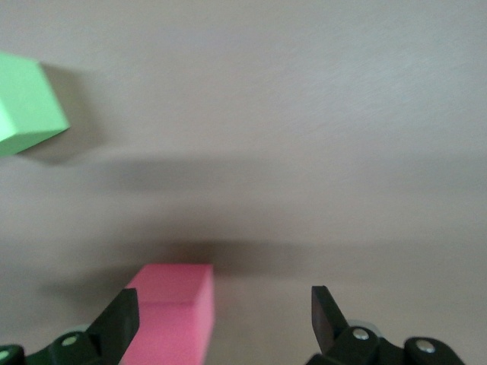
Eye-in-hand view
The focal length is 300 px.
If the photo were rotated 90 degrees counterclockwise, would the pink block at pixel (176, 307) appear below or above the green block at pixel (33, 117)? above
Moving a pointer leftward across the image, is the green block at pixel (33, 117) reached after the pink block at pixel (176, 307)? yes
